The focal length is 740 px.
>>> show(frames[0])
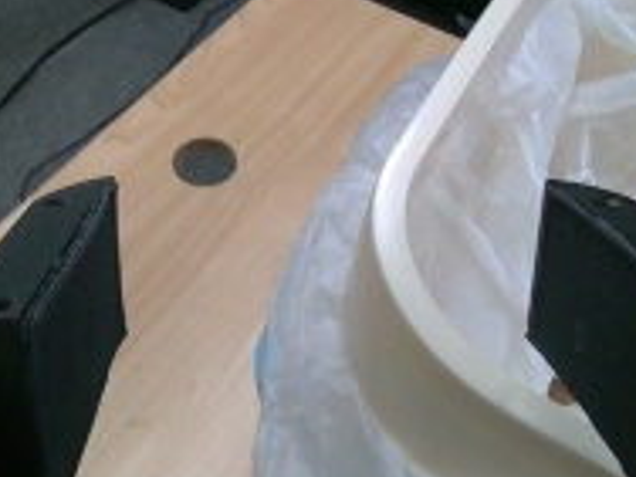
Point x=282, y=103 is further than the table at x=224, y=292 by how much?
~10.5 centimetres
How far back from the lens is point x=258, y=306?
~49.3 centimetres
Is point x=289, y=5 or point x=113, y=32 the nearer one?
point x=289, y=5
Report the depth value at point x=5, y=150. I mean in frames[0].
~137.8 centimetres
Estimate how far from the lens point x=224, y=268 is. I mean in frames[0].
~50.7 centimetres
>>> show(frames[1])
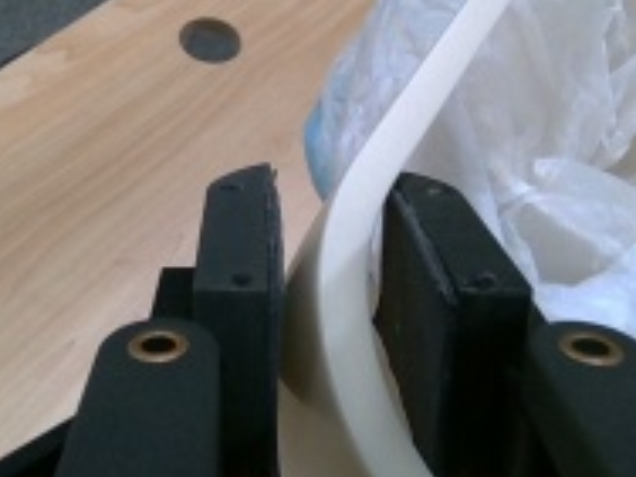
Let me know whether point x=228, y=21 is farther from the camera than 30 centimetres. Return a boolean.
true
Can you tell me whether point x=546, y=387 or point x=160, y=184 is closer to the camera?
point x=546, y=387
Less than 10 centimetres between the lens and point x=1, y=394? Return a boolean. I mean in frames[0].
true
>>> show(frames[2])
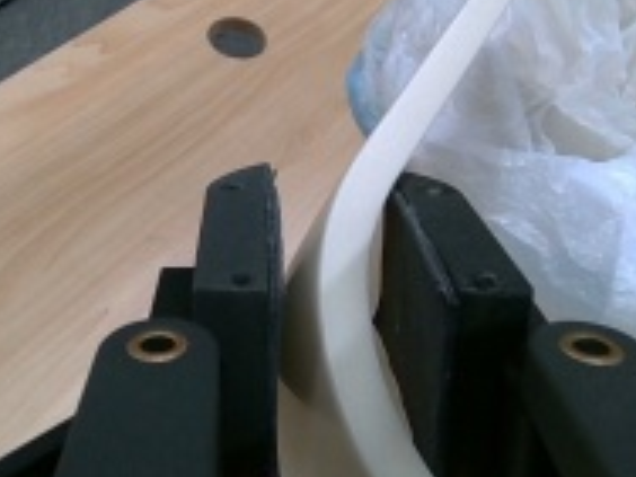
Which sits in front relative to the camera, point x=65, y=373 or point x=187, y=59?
point x=65, y=373
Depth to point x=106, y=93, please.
~53.5 centimetres
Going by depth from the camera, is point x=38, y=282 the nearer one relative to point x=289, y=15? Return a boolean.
true
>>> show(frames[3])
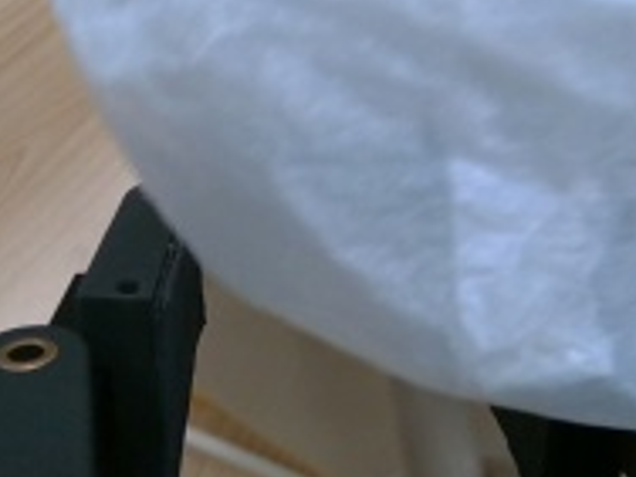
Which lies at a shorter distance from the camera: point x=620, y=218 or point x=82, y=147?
point x=620, y=218
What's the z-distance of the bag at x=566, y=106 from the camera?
~6.4 centimetres
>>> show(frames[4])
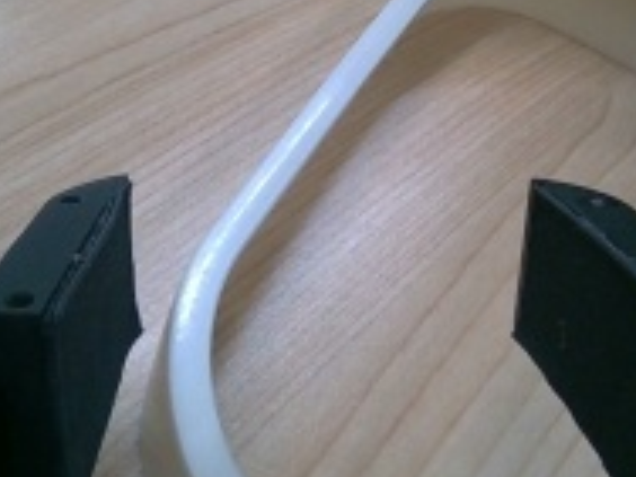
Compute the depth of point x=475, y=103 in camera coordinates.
~18.6 centimetres
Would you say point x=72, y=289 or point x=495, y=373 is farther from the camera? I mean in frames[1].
point x=72, y=289
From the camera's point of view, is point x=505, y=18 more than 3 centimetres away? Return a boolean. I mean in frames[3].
true
